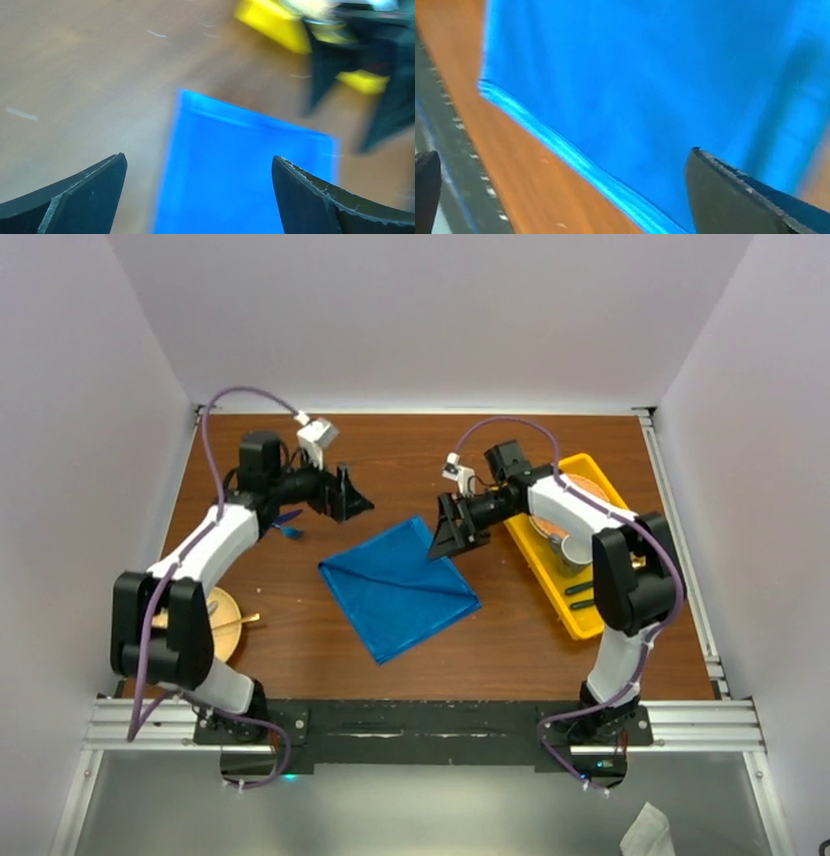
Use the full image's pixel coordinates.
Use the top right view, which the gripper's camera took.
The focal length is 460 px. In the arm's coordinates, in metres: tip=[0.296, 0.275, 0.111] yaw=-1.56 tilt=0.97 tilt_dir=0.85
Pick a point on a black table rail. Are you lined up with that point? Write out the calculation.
Black table rail: pixel (452, 203)
Spot straight below the gripper: (719, 102)
Error right in the picture ≈ -0.281 m
Error up in the picture ≈ -0.168 m
Picture right, in the arm's axes = (cos(yaw), sin(yaw)) = (cos(-1.56), sin(-1.56)) = (0.011, -1.000)
Picture up, in the arm's axes = (-sin(yaw), cos(yaw)) = (1.000, 0.011)
Move = error right × picture right + error up × picture up = -0.281 × (0.011, -1.000) + (-0.168) × (1.000, 0.011) = (-0.171, 0.279) m
Goal = tip + move = (0.296, 0.275) + (-0.171, 0.279) = (0.125, 0.554) m
Length of the move = √((-0.171)² + 0.279²) = 0.327 m
Lined up (within 0.02 m)? 0.327 ≥ 0.02, so no
